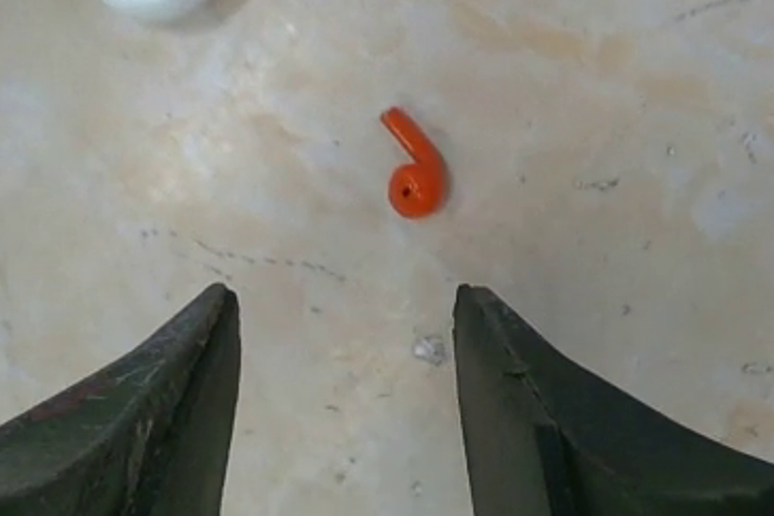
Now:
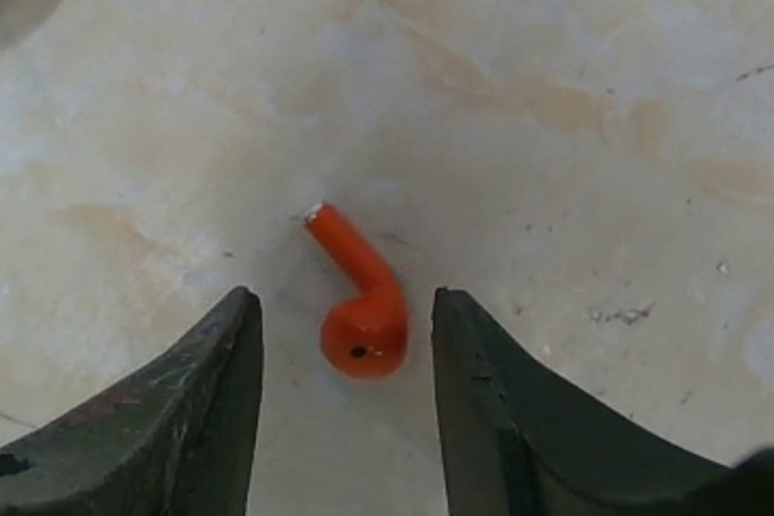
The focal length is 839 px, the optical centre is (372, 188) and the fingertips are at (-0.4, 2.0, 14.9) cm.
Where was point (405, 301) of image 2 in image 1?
[445, 171]
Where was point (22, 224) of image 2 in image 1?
[220, 127]
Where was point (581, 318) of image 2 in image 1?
[567, 186]
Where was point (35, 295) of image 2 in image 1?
[225, 170]
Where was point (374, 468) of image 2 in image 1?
[424, 287]
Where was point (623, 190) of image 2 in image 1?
[596, 98]
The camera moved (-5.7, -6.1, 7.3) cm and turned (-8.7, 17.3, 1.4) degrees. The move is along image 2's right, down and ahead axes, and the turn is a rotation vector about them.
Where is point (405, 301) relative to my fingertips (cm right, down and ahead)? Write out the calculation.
Same point in image 1: (445, 171)
Lens distortion: small
Corrected for the turn = (445, 171) rotated by (8.7, -17.3, -1.4) degrees = (185, 41)
Disparity in y = 41 − 301 = -260 px
Pixels from centre = 41 − 188 = -147 px
Depth = (focal length × move down − pixels from centre × move ahead) / disparity = (839 × (-6.1) − (-147) × 7.3) / (-260) = (-5117.9 − (-1073.1)) / (-260) = -4044.8 / (-260) = 15.6 cm
Right of the camera = (x − centre x) × depth / focal length = (405 − 372) × 15.6 / 839 = 0.6 cm
Down from the camera = (y − centre y) × depth / focal length = (301 − 188) × 15.6 / 839 = 2.1 cm
From the fingertips = (right, down, depth) − fingertips = (0.6, 2.1, 15.6) − (-0.4, 2.0, 14.9) = (1.0, 0.1, 0.7) cm
Between the fingers? yes
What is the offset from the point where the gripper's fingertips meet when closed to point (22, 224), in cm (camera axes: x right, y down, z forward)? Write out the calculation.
Same point in image 1: (220, 127)
Lens distortion: small
Corrected for the turn = (220, 127) rotated by (8.7, -17.3, -1.4) degrees = (-78, -11)
Disparity in y = -11 − 224 = -235 px
Pixels from centre = -11 − 188 = -199 px
Depth = (focal length × move down − pixels from centre × move ahead) / disparity = (839 × (-6.1) − (-199) × 7.3) / (-235) = (-5117.9 − (-1452.7)) / (-235) = -3665.2 / (-235) = 15.6 cm
Right of the camera = (x − centre x) × depth / focal length = (22 − 372) × 15.6 / 839 = -6.5 cm
Down from the camera = (y − centre y) × depth / focal length = (224 − 188) × 15.6 / 839 = 0.7 cm
From the fingertips = (right, down, depth) − fingertips = (-6.5, 0.7, 15.6) − (-0.4, 2.0, 14.9) = (-6.1, -1.3, 0.7) cm
Between the fingers? no
